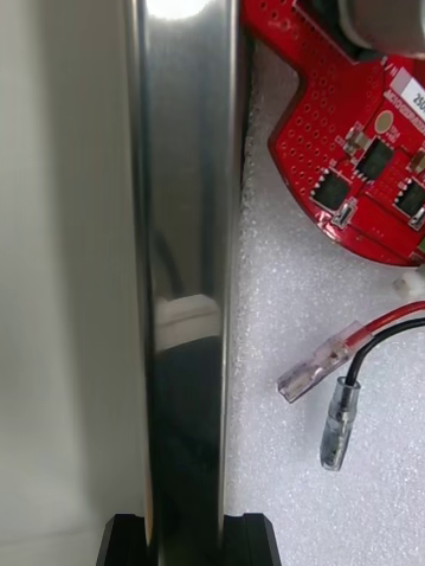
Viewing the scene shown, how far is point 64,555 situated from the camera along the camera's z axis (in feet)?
0.392

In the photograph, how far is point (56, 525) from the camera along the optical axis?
0.115 meters

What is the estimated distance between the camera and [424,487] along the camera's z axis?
151 mm

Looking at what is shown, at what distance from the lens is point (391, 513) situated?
0.151 m

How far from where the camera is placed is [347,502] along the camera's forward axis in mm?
143

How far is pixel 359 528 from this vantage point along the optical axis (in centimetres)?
14.9
